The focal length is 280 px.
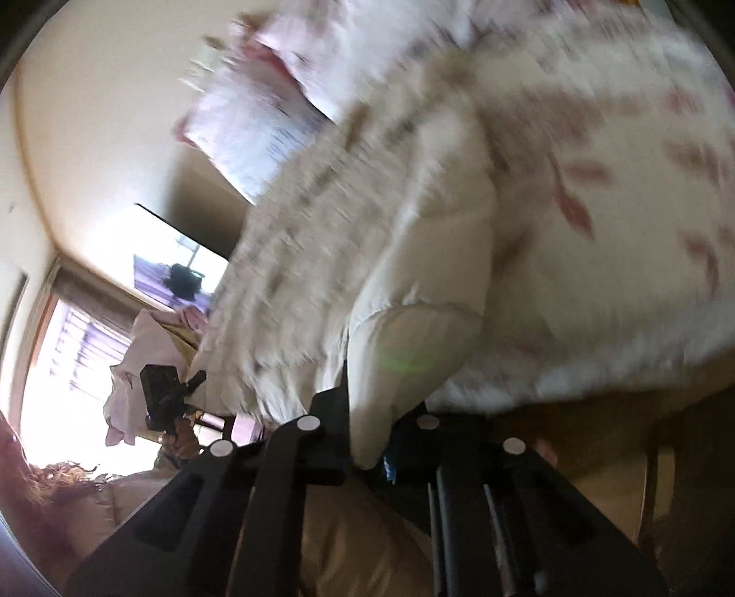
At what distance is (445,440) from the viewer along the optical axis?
0.069 meters

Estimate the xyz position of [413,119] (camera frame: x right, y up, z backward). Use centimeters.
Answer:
(5.0, 19.0, -24.9)

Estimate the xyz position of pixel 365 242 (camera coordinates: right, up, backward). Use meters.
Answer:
(0.000, 0.044, -0.208)

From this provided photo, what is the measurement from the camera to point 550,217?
12.7 cm

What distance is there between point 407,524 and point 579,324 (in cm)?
23.5

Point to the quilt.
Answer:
[460, 221]

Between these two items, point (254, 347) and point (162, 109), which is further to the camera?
point (162, 109)

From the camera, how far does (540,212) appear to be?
132mm

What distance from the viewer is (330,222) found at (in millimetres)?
276

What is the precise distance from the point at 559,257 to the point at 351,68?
50.6 cm

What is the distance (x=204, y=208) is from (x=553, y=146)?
1240 millimetres

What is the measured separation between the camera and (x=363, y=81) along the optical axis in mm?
407

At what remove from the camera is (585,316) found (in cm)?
9.7

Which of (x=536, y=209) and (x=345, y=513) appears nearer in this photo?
(x=536, y=209)

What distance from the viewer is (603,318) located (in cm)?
9.1

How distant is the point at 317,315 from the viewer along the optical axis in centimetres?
21.6

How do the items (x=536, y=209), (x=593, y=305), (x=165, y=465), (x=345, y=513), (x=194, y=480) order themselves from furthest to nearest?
1. (x=165, y=465)
2. (x=345, y=513)
3. (x=536, y=209)
4. (x=593, y=305)
5. (x=194, y=480)

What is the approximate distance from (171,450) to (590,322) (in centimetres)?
57.4
